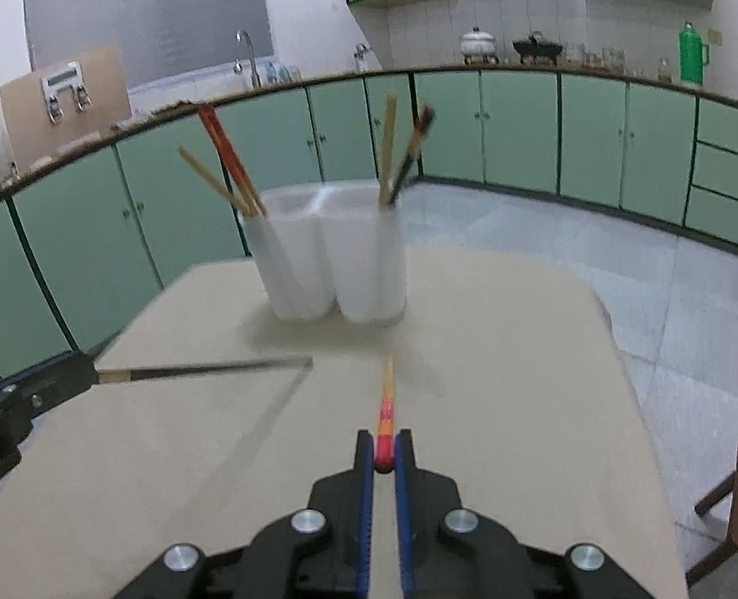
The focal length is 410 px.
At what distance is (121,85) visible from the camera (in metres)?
1.30

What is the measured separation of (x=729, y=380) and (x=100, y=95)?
2427mm

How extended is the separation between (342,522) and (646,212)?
2235mm

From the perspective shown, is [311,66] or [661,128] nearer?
[661,128]

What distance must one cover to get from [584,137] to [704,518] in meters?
1.83

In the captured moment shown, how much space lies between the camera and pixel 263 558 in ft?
0.21

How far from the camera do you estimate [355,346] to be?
373 millimetres

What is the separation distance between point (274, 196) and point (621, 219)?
6.673 ft

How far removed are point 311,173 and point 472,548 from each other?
6.523ft

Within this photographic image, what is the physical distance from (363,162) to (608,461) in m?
2.13

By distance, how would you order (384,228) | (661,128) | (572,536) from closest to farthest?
(572,536), (384,228), (661,128)

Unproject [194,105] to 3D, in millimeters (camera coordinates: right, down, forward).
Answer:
(-694, -792, 1400)

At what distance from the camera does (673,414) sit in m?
0.79

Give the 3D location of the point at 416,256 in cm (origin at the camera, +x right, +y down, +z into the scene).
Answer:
(5.8, -5.5, 50.4)

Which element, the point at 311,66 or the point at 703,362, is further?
the point at 311,66

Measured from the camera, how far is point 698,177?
4.666 ft

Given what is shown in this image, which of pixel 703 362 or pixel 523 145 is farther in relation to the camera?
pixel 523 145

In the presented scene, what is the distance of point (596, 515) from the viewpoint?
19.5cm

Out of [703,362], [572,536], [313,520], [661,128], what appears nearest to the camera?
[313,520]

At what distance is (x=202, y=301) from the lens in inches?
19.40

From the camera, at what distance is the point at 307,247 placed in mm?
367

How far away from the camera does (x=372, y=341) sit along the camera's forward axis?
37.8 cm

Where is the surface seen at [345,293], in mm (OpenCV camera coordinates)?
(-23, -6, 393)
